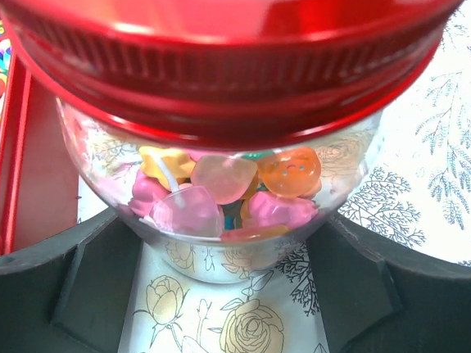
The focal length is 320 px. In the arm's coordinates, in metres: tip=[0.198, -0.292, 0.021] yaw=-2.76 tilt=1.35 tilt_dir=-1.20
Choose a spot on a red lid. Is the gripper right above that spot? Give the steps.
Red lid: pixel (241, 56)
Going straight down, the gripper lands at: (222, 208)
Error right in the image: about -0.003 m
Error up in the image: about -0.021 m, ignoring height (the point only appears above the landing spot because of the viewpoint)
Image right, in the arm's axes = (cos(yaw), sin(yaw)) = (cos(-2.76), sin(-2.76)) = (-0.928, -0.372)
Image up, in the arm's axes = (-sin(yaw), cos(yaw)) = (0.372, -0.928)
Move = error right * image right + error up * image up = -0.003 * (-0.928, -0.372) + (-0.021) * (0.372, -0.928) = (-0.005, 0.021) m
Goal = tip + move = (0.198, -0.292) + (-0.005, 0.021) = (0.193, -0.271) m
Length of the move = sqrt((-0.005)^2 + 0.021^2) = 0.022 m
Lined up (within 0.02 m)? 0.022 >= 0.02, so no
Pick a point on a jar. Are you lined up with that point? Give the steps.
Jar: pixel (222, 93)
Going straight down, the gripper lands at: (222, 208)
Error right in the image: about -0.006 m
Error up in the image: about -0.022 m, ignoring height (the point only appears above the landing spot because of the viewpoint)
Image right, in the arm's axes = (cos(yaw), sin(yaw)) = (cos(-2.76), sin(-2.76)) = (-0.928, -0.372)
Image up, in the arm's axes = (-sin(yaw), cos(yaw)) = (0.372, -0.928)
Move = error right * image right + error up * image up = -0.006 * (-0.928, -0.372) + (-0.022) * (0.372, -0.928) = (-0.003, 0.023) m
Goal = tip + move = (0.198, -0.292) + (-0.003, 0.023) = (0.195, -0.269) m
Length of the move = sqrt((-0.003)^2 + 0.023^2) = 0.023 m
Lined up (within 0.02 m)? 0.023 >= 0.02, so no
